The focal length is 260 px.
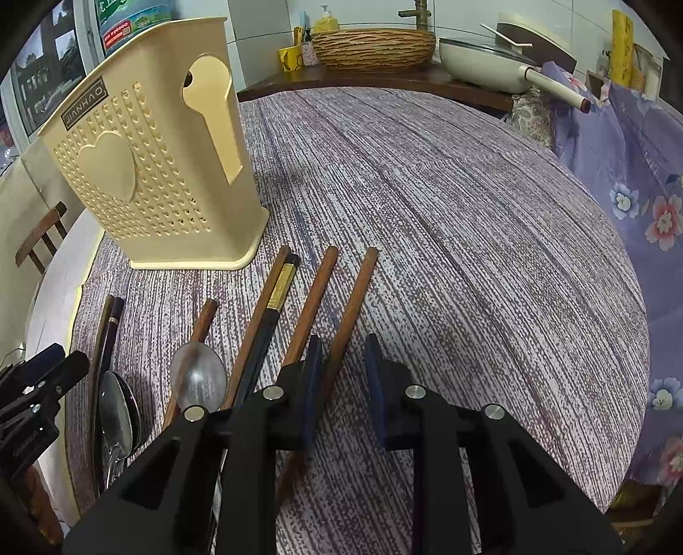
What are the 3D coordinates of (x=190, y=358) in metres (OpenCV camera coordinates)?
(-0.086, 0.047, 0.125)

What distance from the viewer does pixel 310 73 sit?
0.65m

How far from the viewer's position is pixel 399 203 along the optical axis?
0.19 m

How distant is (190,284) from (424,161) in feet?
0.76

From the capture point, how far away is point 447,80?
505mm

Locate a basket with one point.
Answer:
(374, 47)

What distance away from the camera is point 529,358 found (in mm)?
113

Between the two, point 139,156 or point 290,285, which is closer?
point 139,156

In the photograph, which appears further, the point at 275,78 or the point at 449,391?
the point at 275,78

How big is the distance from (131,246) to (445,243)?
0.778 ft

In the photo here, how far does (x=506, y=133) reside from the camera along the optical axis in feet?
0.94

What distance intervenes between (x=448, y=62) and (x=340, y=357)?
74.6 centimetres

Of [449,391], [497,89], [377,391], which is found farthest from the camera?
[497,89]

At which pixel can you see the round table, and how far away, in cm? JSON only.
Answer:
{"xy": [470, 214], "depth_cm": 18.2}

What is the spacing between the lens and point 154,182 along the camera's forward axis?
0.11 m

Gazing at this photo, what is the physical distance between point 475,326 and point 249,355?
122 mm

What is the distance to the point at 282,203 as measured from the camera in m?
0.21

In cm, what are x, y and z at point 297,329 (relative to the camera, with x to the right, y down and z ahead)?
(-2.3, 2.8, 13.2)

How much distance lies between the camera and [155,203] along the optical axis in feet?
0.40
